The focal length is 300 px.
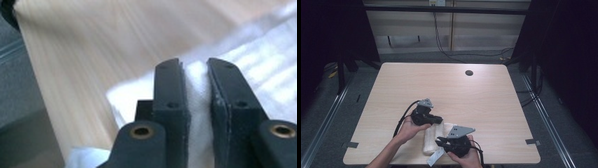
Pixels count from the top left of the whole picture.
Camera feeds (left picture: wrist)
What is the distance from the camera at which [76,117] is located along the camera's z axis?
0.199 meters

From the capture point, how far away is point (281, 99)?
10.7 cm

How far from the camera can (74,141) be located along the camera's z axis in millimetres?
189

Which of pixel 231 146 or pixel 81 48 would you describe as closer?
pixel 231 146

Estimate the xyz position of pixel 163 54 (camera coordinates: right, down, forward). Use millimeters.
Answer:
(11, -21, 214)

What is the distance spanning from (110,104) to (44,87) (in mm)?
59

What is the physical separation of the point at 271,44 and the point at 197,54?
86 millimetres

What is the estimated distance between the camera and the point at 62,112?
20.4 cm

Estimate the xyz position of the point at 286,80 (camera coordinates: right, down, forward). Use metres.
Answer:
(0.053, -0.001, 0.110)

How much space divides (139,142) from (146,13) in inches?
7.61

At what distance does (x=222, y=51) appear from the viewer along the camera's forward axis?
0.201m

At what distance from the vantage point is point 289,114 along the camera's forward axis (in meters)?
0.105

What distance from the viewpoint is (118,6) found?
25.8cm

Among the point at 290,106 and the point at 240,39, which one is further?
the point at 240,39

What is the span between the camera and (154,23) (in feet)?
0.771

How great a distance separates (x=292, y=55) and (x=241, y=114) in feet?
0.187

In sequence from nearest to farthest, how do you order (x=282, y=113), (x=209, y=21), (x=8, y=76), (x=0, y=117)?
(x=282, y=113) < (x=209, y=21) < (x=0, y=117) < (x=8, y=76)

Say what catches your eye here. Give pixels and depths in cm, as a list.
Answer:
- towel [290,62]: 11.4 cm
